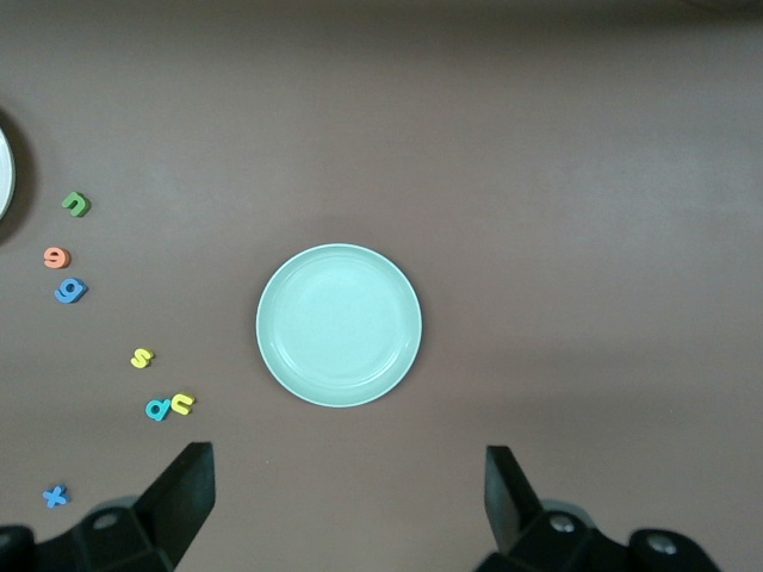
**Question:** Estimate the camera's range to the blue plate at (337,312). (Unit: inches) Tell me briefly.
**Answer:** Close to 22.6 inches.

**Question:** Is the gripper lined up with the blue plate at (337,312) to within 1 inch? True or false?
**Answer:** False.

